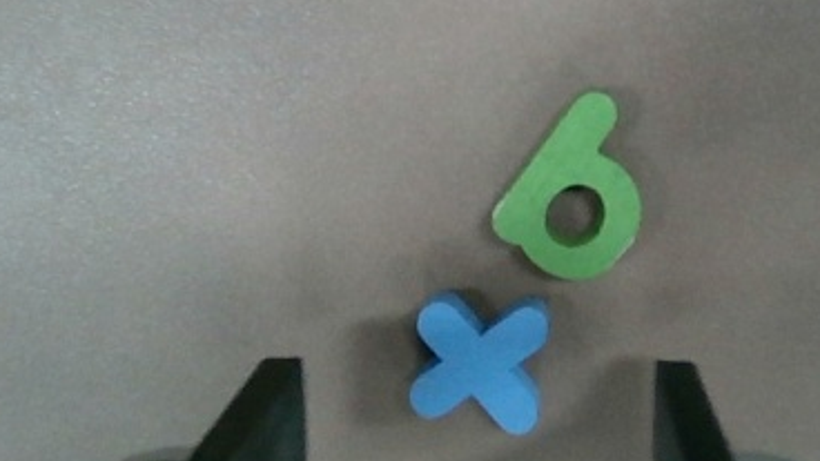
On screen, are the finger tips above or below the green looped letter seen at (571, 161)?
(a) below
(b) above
(a) below
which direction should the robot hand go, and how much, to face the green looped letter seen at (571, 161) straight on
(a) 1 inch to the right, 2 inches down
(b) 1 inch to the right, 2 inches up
(b) 1 inch to the right, 2 inches up
